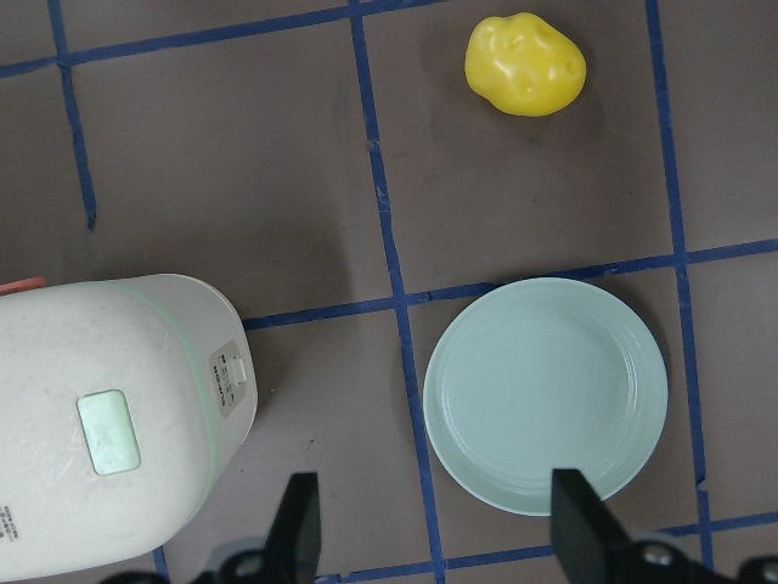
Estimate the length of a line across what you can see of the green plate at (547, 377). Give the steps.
Real size: about 20.5 cm
Edges: (426, 428), (661, 361)
Size in the image = sqrt((661 - 426)^2 + (428 - 361)^2) = 244 px
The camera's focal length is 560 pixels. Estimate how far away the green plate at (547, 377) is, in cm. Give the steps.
Distance = focal length * real size / size in the image = 560 * 20.5 / 244 = 47.0 cm
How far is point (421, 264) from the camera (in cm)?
47.9
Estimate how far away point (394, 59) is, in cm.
46.1
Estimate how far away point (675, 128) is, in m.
0.466
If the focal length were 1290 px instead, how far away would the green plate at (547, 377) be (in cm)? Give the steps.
Distance = focal length * real size / size in the image = 1290 * 20.5 / 244 = 108.4 cm
